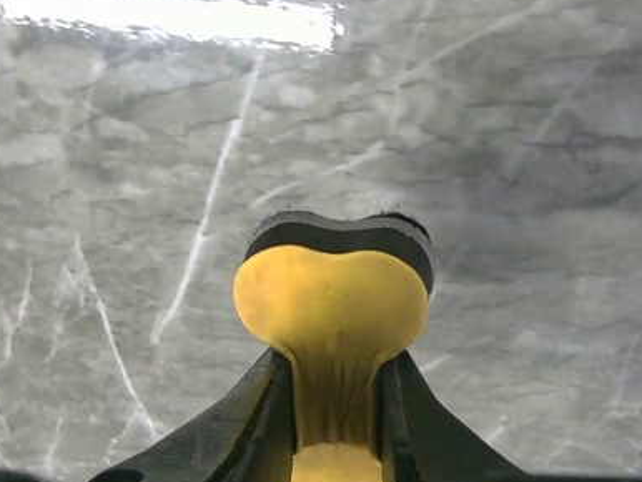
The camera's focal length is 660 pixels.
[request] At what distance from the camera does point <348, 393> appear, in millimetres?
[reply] 127 millimetres.
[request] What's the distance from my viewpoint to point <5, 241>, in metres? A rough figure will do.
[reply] 0.23 metres.
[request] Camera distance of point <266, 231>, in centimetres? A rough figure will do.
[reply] 12 centimetres.
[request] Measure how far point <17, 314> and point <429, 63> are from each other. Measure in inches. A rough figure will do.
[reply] 7 inches.
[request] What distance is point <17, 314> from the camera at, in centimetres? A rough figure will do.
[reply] 25 centimetres.
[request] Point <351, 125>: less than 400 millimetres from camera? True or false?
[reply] True.
